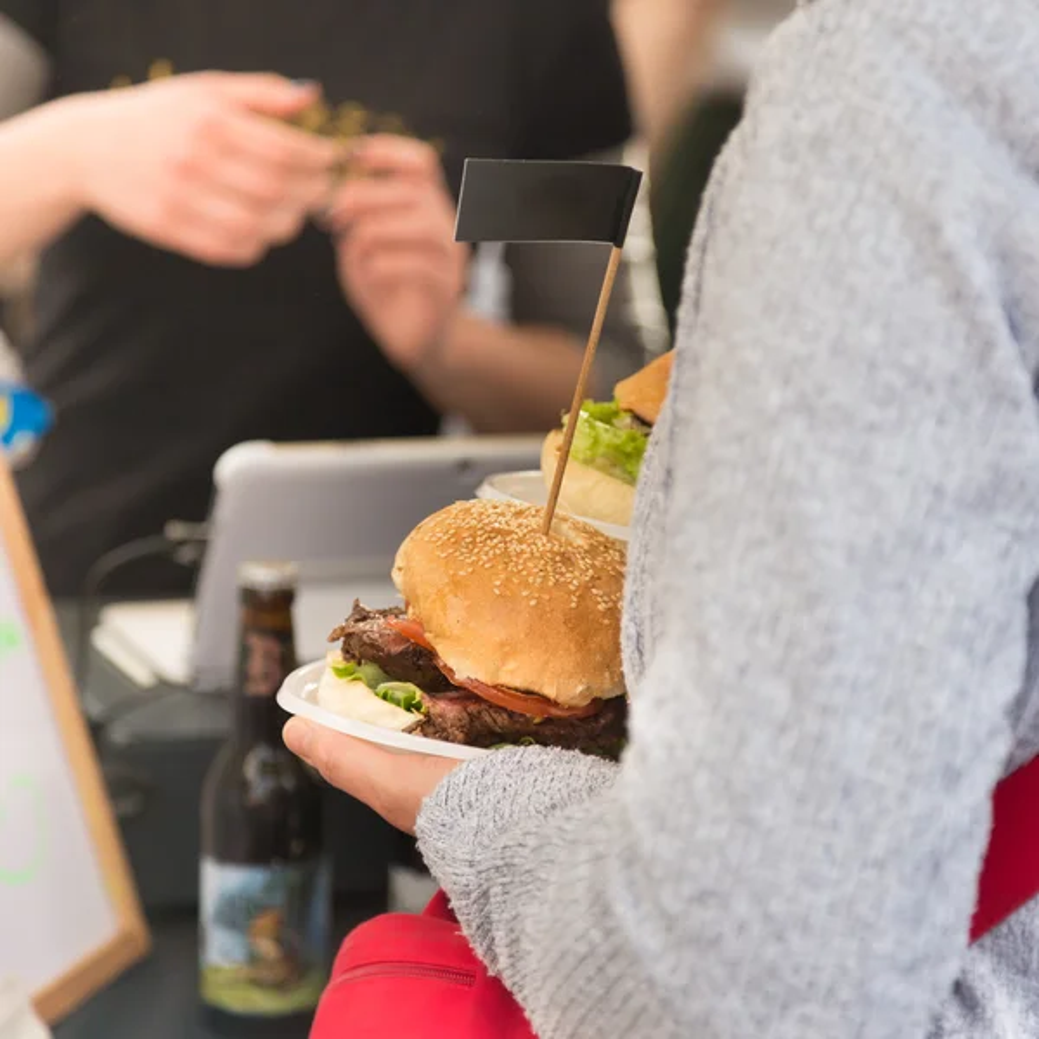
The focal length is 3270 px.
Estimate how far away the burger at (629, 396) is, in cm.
111.0
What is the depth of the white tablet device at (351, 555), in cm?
131.2
